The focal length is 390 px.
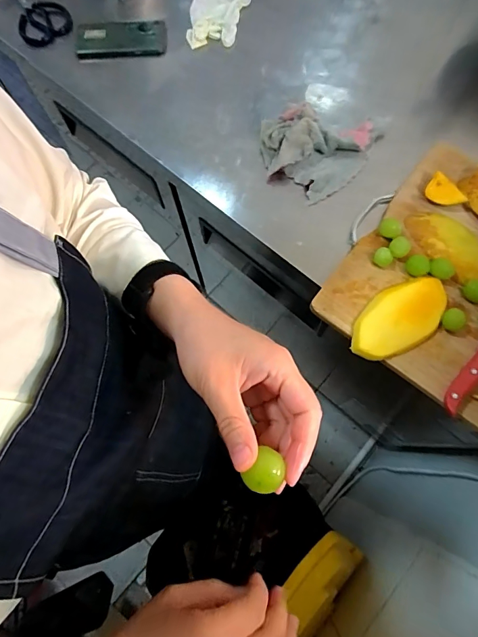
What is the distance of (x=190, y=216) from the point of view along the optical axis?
0.754 meters

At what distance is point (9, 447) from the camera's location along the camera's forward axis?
209 mm

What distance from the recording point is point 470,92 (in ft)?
2.473

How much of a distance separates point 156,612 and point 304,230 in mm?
503

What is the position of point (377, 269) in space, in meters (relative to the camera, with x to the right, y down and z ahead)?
(0.196, -0.070, 0.551)

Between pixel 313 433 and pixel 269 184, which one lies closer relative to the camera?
pixel 313 433

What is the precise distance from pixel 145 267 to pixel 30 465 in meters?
0.159

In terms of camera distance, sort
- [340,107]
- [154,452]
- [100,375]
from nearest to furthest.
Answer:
[100,375], [154,452], [340,107]

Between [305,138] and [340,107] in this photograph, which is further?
[340,107]

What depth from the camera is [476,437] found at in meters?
0.595

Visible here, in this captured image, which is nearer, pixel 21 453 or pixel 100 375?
pixel 21 453

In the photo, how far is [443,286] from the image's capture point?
53.5 centimetres

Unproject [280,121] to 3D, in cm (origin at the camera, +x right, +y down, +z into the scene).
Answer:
(6.7, -32.0, 62.6)

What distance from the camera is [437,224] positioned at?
556mm

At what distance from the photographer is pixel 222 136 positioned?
2.166 feet

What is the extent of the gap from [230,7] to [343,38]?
0.727 ft

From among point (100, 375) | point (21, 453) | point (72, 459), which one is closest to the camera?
point (21, 453)

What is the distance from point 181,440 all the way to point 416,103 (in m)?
0.817

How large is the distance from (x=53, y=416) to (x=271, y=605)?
0.682 ft

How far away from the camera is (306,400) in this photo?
238 mm

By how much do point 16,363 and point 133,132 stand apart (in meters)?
0.553

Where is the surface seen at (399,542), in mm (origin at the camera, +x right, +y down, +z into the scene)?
(284, 398, 689)

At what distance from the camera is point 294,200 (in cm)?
61.6
